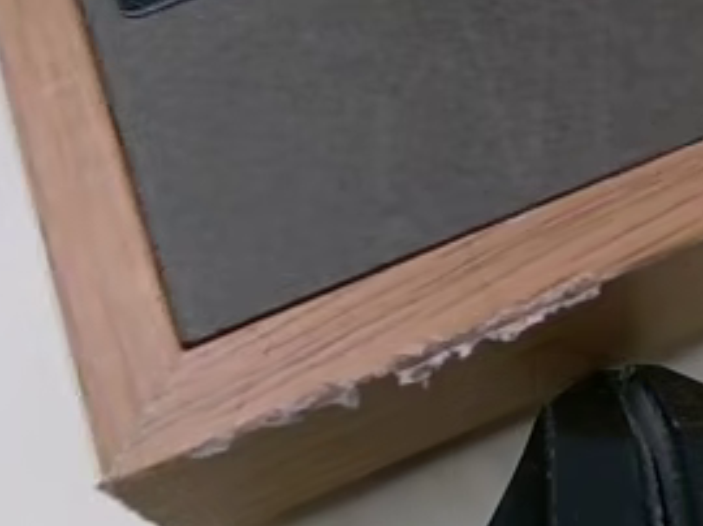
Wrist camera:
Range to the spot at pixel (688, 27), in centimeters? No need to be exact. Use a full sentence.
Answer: The camera sees the spot at pixel (688, 27) at a depth of 10 cm.
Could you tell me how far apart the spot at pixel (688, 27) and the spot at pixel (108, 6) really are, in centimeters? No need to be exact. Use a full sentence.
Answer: A straight line from the spot at pixel (688, 27) to the spot at pixel (108, 6) would be 6 cm long.
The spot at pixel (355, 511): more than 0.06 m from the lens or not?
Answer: Yes.
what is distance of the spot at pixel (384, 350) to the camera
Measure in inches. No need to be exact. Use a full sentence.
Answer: From the viewpoint of this photo, the spot at pixel (384, 350) is 3 in away.
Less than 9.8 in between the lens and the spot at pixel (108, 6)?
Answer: Yes.
